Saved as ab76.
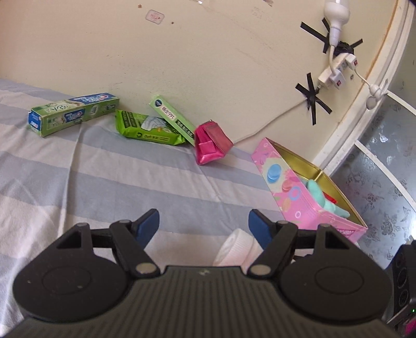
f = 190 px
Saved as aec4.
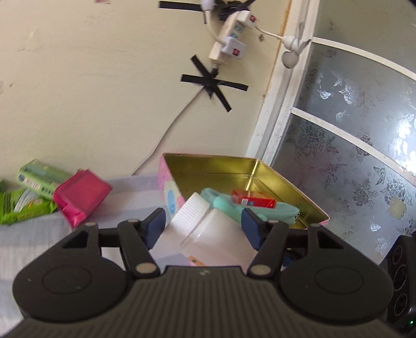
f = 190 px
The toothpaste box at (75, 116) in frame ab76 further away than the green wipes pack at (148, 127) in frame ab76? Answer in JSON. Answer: {"estimate": false}
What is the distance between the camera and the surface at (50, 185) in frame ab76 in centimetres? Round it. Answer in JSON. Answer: {"estimate_cm": 16}
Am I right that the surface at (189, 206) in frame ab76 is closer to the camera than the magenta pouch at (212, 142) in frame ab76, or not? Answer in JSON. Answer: {"estimate": true}
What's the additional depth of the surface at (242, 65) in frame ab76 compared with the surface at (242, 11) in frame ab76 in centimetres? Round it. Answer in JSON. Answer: {"estimate_cm": 9}
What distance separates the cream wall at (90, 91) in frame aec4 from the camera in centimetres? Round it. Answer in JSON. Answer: {"estimate_cm": 31}
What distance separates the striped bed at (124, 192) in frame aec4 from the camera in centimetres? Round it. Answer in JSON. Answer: {"estimate_cm": 39}
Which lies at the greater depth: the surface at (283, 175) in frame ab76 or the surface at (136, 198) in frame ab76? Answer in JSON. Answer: {"estimate": "surface at (283, 175) in frame ab76"}
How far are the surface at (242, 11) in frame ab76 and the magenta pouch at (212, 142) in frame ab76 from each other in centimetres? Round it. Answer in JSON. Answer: {"estimate_cm": 30}
